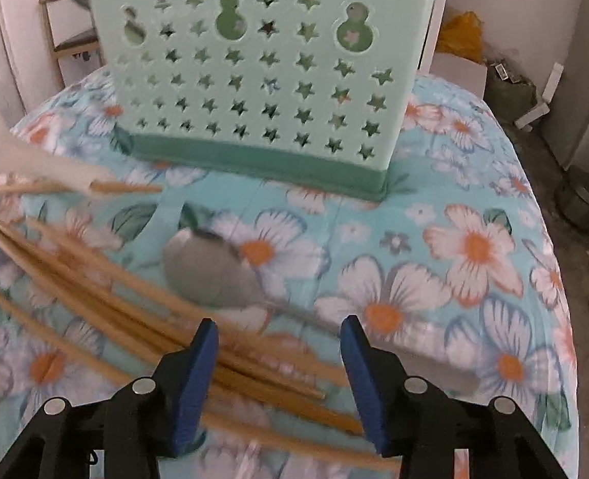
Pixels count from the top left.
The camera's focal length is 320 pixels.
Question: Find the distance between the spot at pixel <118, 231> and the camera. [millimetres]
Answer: 156 mm.

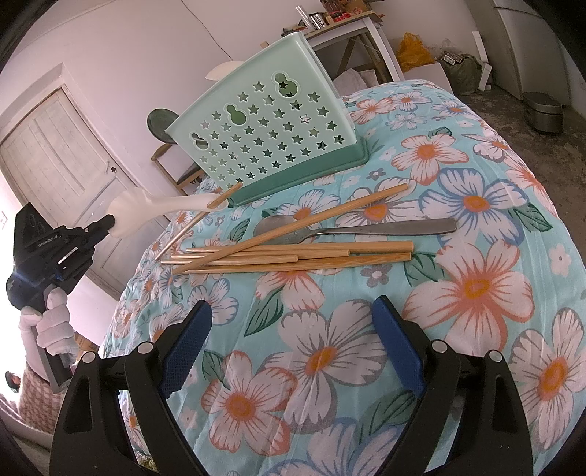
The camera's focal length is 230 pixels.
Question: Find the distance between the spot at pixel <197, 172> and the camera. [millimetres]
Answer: 1366 mm.

